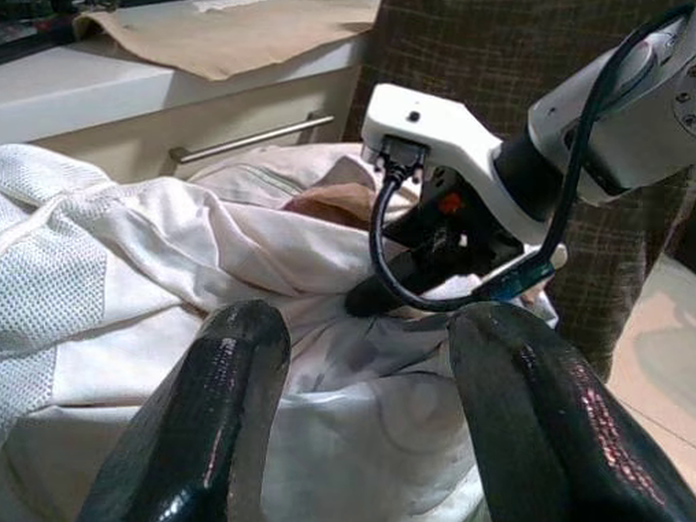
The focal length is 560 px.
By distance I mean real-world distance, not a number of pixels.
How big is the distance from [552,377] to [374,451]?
0.20 metres

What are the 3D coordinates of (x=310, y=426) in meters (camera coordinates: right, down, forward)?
(-0.016, 0.070, 0.235)

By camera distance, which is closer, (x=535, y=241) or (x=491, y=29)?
(x=535, y=241)

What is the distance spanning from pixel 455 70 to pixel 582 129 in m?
0.44

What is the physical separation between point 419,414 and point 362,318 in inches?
2.52

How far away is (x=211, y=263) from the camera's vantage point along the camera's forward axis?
0.989 ft

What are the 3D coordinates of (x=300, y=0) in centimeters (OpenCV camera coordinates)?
(-7.6, -41.7, 89.6)

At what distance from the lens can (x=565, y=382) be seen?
0.225 ft

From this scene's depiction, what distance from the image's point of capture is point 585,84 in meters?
0.25

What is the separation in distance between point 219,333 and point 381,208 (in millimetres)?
194

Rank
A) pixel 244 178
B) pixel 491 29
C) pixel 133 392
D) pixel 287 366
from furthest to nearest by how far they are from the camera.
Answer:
pixel 491 29, pixel 244 178, pixel 133 392, pixel 287 366

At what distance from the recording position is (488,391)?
8.4cm

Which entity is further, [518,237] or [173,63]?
[173,63]

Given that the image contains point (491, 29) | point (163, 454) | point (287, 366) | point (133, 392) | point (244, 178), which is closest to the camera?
point (163, 454)

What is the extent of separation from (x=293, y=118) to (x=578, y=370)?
2.448ft

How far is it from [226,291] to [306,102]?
52.4cm

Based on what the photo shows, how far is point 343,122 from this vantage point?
31.45 inches

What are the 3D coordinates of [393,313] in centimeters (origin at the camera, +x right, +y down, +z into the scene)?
(2.4, 2.8, 29.8)

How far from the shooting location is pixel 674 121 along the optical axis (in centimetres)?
23.5

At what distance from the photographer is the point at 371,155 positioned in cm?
27.0

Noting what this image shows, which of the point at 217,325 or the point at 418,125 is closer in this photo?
the point at 217,325

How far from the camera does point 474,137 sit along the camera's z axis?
0.27 m

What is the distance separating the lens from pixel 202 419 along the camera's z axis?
6.3 centimetres
